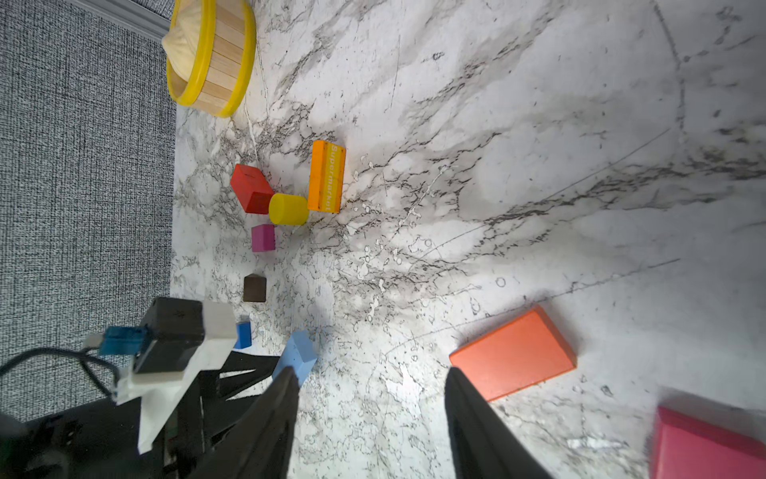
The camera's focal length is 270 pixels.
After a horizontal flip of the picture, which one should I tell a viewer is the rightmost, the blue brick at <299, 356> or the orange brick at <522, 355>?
The blue brick.
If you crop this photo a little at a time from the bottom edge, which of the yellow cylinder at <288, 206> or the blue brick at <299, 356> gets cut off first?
The blue brick.
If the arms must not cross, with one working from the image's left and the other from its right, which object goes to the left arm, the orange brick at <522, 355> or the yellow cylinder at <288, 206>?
The yellow cylinder.
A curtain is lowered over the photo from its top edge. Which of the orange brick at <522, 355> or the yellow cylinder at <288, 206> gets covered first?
The yellow cylinder.
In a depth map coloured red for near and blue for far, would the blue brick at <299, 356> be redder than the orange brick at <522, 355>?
No.
